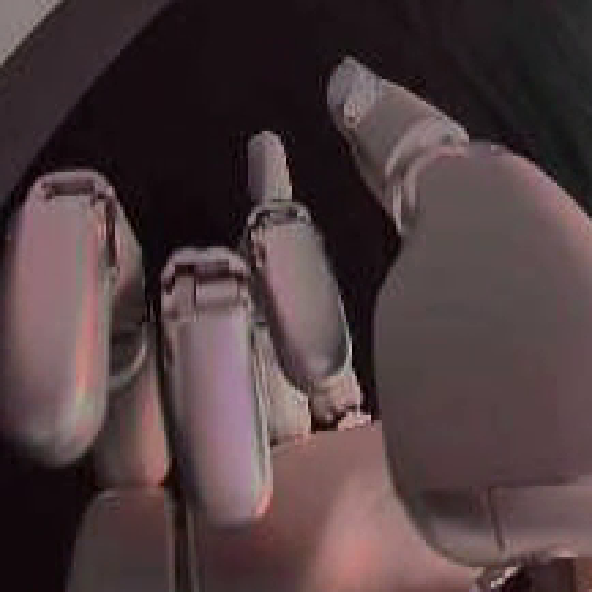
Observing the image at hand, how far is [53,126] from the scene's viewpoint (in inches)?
9.97

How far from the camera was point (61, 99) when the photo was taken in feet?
0.80

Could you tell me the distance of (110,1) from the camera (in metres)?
0.23

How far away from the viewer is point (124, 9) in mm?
246

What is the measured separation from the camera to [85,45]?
23.1cm

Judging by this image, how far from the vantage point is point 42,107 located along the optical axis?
0.23 metres
